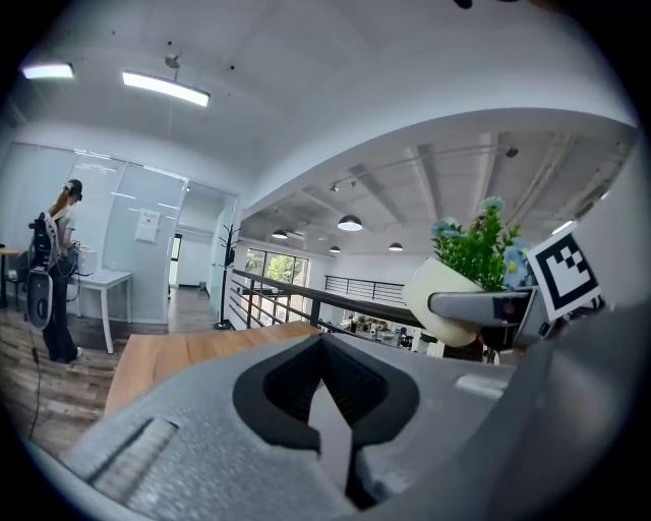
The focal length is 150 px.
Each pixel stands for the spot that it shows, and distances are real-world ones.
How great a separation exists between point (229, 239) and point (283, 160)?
156.5 cm

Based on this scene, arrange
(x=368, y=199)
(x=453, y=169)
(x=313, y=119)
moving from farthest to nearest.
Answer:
(x=368, y=199)
(x=453, y=169)
(x=313, y=119)

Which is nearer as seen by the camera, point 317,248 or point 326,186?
point 326,186

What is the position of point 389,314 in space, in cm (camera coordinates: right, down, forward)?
(36.9, 31.7, 78.7)

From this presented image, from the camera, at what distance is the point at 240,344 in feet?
2.05

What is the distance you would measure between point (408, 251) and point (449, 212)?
7.285 feet

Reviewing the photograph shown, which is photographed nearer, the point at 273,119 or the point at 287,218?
the point at 273,119

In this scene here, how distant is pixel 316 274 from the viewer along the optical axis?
7.96 m

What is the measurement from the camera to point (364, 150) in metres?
1.08

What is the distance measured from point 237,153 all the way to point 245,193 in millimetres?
880

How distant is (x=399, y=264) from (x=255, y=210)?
5930mm

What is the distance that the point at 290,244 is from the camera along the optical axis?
673.7 cm

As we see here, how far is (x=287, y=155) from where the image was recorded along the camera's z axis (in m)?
1.98

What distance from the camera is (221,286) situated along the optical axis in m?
2.44

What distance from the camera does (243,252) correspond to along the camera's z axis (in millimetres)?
5696

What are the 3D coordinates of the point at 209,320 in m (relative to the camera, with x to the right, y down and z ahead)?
(-2.191, 1.198, 2.453)

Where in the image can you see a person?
(57, 270)

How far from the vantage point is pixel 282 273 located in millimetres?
6972
